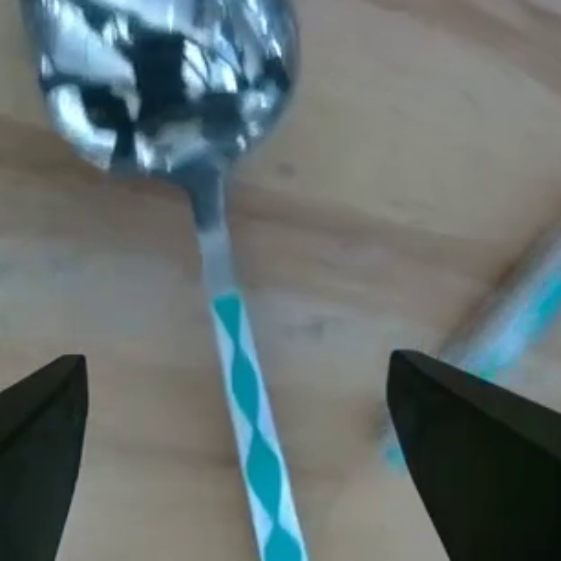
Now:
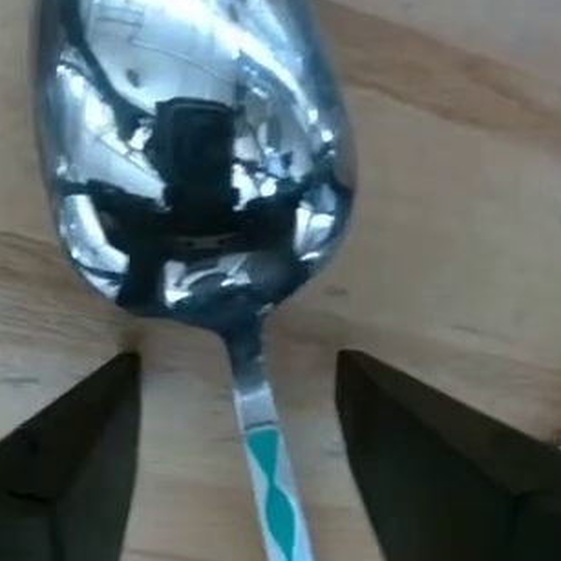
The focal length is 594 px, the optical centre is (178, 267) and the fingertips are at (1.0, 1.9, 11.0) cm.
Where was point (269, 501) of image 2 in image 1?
[234, 369]
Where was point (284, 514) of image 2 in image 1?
[250, 381]
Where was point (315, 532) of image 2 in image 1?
[279, 412]
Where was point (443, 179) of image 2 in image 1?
[367, 60]
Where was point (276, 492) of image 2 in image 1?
[241, 357]
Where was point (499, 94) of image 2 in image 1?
out of view
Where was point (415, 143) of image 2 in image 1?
[343, 25]
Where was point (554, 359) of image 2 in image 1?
[471, 231]
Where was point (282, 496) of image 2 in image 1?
[246, 362]
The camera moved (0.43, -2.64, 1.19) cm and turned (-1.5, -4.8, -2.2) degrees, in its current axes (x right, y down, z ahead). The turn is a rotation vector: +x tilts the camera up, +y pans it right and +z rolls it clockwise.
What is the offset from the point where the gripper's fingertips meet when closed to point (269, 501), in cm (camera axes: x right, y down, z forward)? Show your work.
Same point in image 1: (234, 369)
Lens distortion: small
Without the rotation = (234, 369) rotated by (1.5, 4.8, 2.2) degrees = (281, 357)
Disparity in y = 357 - 501 = -144 px
Pixels from centre = 357 - 267 = 90 px
Depth = (focal length * move down - pixels from centre * move ahead) / disparity = (594 * (-2.64) - 90 * 1.19) / (-144) = (-1568.16 - 107.1) / (-144) = -1675.26 / (-144) = 11.6 cm
Right of the camera = (x - centre x) * depth / focal length = (269 - 178) * 11.6 / 594 = 1.8 cm
Down from the camera = (y - centre y) * depth / focal length = (501 - 267) * 11.6 / 594 = 4.6 cm
Offset = (right, down, depth) - fingertips = (1.8, 4.6, 11.6) - (1.0, 1.9, 11.0) = (0.8, 2.7, 0.6) cm
Between the fingers? no
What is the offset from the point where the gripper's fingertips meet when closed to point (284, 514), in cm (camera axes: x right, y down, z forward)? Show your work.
Same point in image 1: (250, 381)
Lens distortion: small
Without the rotation = (250, 381) rotated by (1.5, 4.8, 2.2) degrees = (296, 370)
Disparity in y = 370 - 514 = -144 px
Pixels from centre = 370 - 267 = 103 px
Depth = (focal length * move down - pixels from centre * move ahead) / disparity = (594 * (-2.64) - 103 * 1.19) / (-144) = (-1568.16 - 122.57) / (-144) = -1690.73 / (-144) = 11.7 cm
Right of the camera = (x - centre x) * depth / focal length = (284 - 178) * 11.7 / 594 = 2.1 cm
Down from the camera = (y - centre y) * depth / focal length = (514 - 267) * 11.7 / 594 = 4.9 cm
Offset = (right, down, depth) - fingertips = (2.1, 4.9, 11.7) - (1.0, 1.9, 11.0) = (1.1, 3.0, 0.7) cm
Between the fingers? no
